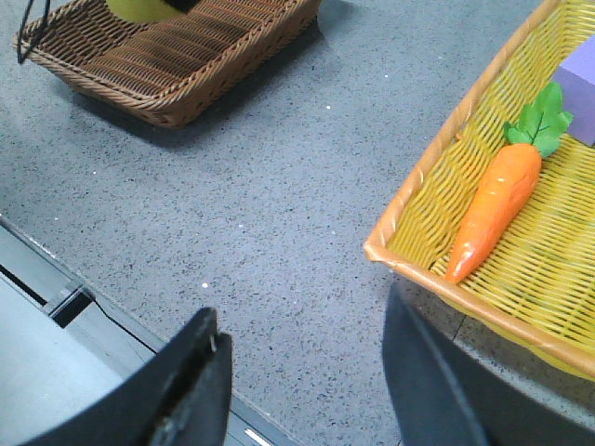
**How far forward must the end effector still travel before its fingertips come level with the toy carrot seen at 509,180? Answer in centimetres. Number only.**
24.3

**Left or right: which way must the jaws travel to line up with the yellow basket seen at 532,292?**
right

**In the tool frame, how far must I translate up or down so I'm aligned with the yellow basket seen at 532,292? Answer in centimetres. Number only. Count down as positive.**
+9.8

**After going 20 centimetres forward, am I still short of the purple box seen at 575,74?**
yes

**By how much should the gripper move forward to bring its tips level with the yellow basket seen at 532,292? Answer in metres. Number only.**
0.192

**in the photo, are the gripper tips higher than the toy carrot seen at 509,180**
no

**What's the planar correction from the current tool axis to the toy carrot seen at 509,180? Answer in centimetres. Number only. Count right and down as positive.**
(+16.0, +3.0)

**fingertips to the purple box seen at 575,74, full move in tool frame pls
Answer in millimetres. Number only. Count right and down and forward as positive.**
(+225, -44, +298)

